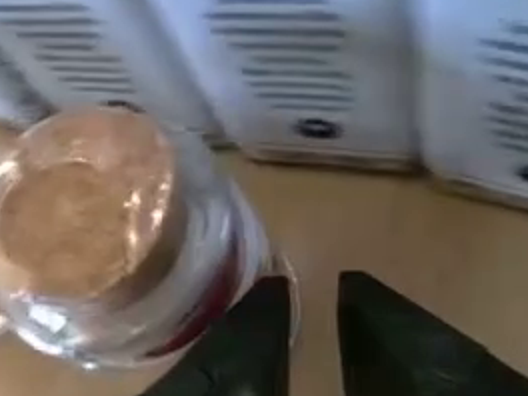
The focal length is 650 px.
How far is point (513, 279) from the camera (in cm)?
12.6
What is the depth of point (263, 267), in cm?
11.0
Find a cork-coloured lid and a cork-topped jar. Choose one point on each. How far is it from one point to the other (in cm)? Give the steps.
Cork-coloured lid: pixel (79, 209), depth ≈ 8.6 cm
Cork-topped jar: pixel (119, 235), depth ≈ 8.2 cm
Gap in the image plane ≈ 0.7 cm
Depth gap = 8.6 - 8.2 = 0.4 cm
Straight-line distance = sqrt(gap in the image plane^2 + depth gap^2) = sqrt(0.7^2 + 0.4^2) = 0.8 cm
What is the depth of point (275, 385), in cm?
7.0
